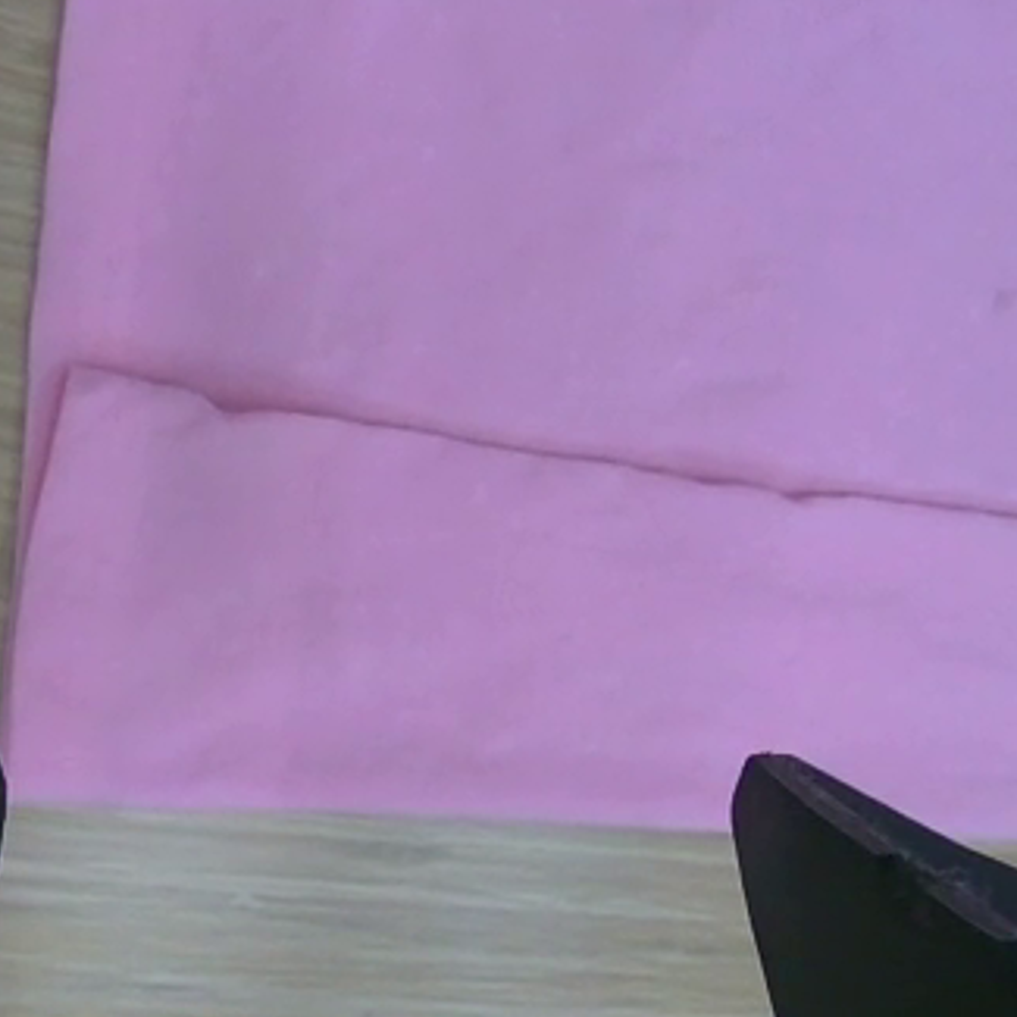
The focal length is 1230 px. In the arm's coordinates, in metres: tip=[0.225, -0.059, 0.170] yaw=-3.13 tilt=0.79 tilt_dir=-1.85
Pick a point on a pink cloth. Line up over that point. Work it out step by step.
Pink cloth: at (727, 308)
Going straight down, the gripper lands at: (205, 609)
Gap right in the image ≈ 0.139 m
Gap up in the image ≈ 0.075 m
Image right, in the arm's axes = (cos(yaw), sin(yaw)) = (cos(-3.13), sin(-3.13)) = (-1.000, -0.012)
Image up, in the arm's axes = (-sin(yaw), cos(yaw)) = (0.012, -1.000)
Move = gap right × image right + gap up × image up = 0.139 × (-1.000, -0.012) + 0.075 × (0.012, -1.000) = (-0.138, -0.077) m
Goal = tip + move = (0.225, -0.059) + (-0.138, -0.077) = (0.087, -0.136) m
Length of the move = √((-0.138)² + (-0.077)²) = 0.158 m
Lined up to begin with (within 0.02 m)? 0.158 ≥ 0.02, so no
